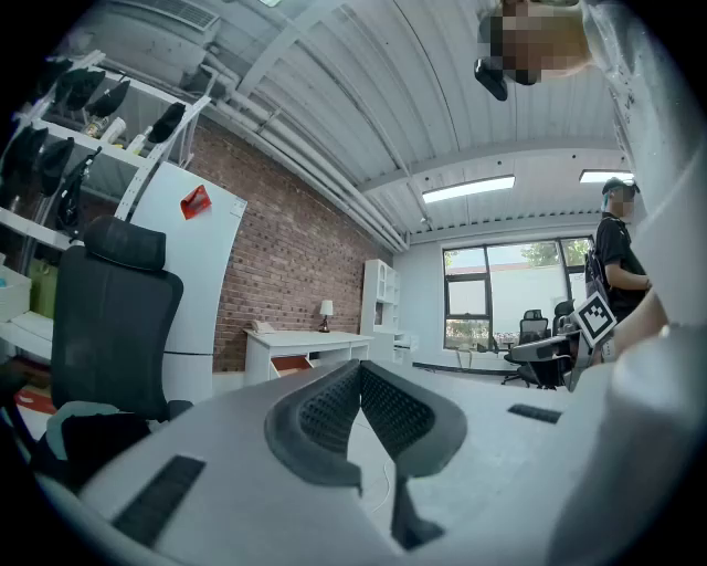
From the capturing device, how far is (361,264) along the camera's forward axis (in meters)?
2.780

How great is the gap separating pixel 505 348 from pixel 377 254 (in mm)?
3079

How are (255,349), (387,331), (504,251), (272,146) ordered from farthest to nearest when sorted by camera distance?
(504,251), (387,331), (272,146), (255,349)

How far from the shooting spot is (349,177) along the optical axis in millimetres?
2194

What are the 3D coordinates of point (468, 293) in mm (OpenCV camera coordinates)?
(2330, 262, 3068)

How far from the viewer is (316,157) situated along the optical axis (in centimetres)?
146.7

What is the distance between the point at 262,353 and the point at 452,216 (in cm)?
347.5

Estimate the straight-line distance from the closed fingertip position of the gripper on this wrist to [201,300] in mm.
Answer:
873

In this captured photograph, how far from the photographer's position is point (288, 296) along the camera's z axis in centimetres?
165.9

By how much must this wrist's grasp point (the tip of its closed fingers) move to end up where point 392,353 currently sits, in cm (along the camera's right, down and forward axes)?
(48.7, 93.3, 202.8)

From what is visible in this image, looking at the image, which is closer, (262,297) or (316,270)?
(262,297)

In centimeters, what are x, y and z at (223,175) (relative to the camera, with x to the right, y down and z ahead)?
(-117.2, -93.6, 109.4)

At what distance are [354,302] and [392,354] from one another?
952 mm

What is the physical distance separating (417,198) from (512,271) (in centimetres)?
239.2

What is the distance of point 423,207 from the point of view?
2.517 metres

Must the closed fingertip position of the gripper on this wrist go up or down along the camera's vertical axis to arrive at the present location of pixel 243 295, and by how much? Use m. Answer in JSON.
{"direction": "down", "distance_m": 0.076}

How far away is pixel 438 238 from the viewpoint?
3.252m

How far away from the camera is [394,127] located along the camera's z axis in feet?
4.595

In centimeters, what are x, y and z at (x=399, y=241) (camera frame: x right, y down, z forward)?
(83.7, -76.6, 314.2)

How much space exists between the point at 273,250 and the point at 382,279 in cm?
172.8

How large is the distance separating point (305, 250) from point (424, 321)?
2577 millimetres

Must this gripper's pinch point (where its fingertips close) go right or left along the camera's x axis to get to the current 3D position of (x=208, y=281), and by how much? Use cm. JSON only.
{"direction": "left", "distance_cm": 70.4}

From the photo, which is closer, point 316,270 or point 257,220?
point 257,220

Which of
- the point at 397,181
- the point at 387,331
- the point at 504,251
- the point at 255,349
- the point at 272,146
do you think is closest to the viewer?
the point at 255,349

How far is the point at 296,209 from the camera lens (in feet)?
5.800

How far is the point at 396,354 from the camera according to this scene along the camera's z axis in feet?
7.225
